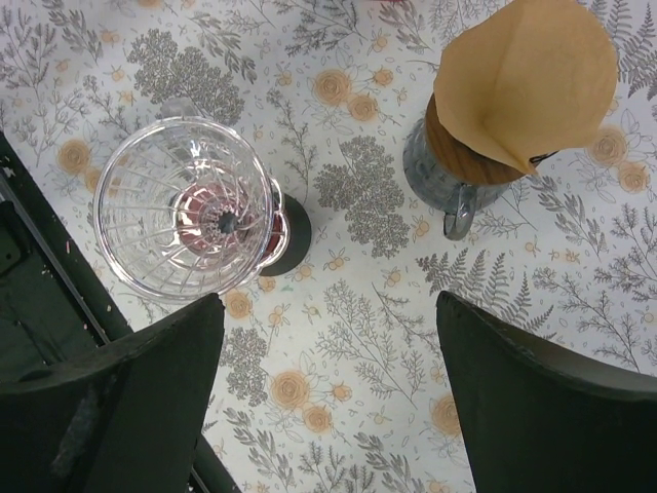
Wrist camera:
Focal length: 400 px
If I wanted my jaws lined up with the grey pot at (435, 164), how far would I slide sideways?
9.2 centimetres to the right.

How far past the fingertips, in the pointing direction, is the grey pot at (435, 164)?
19.9 centimetres.

